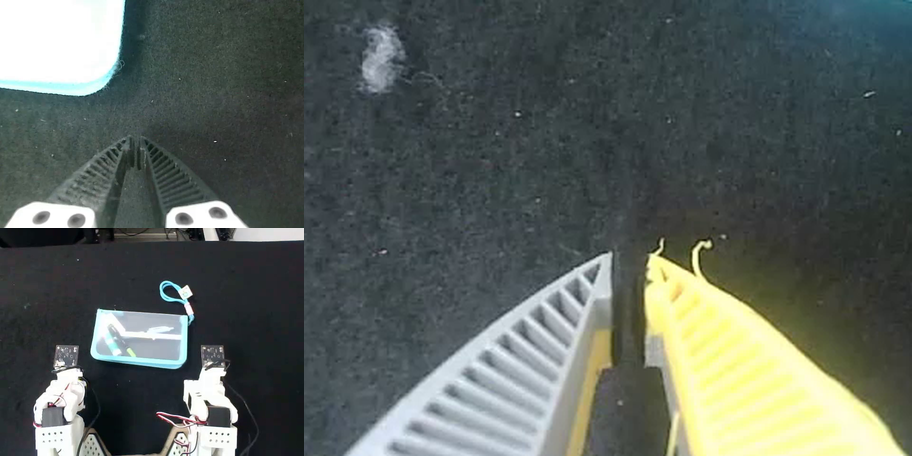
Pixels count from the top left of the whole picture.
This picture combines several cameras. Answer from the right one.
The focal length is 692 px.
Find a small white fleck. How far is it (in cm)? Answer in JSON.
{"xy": [378, 55], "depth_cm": 18.6}
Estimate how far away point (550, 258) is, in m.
0.168
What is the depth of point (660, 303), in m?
0.126
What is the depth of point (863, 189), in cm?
15.9
